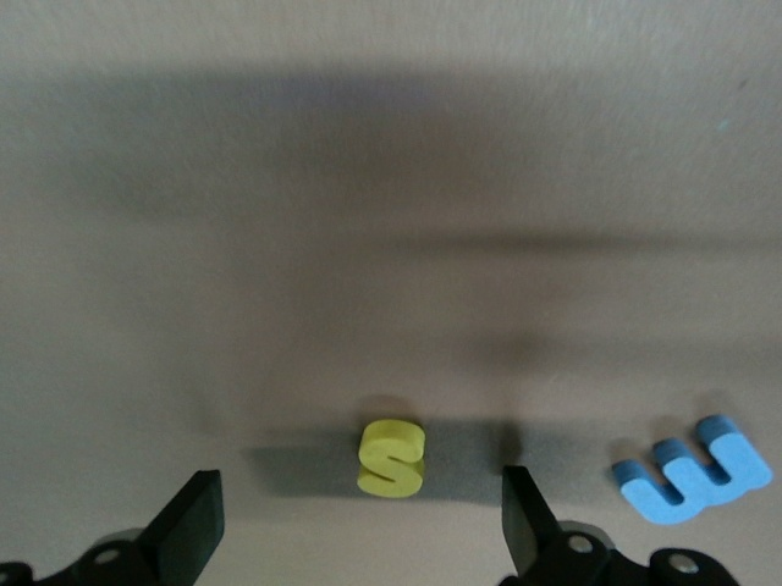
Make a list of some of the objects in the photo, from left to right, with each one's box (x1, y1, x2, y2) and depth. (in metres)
1. yellow letter S: [358, 420, 425, 498]; 0.136 m
2. blue letter W: [612, 415, 772, 524]; 0.128 m

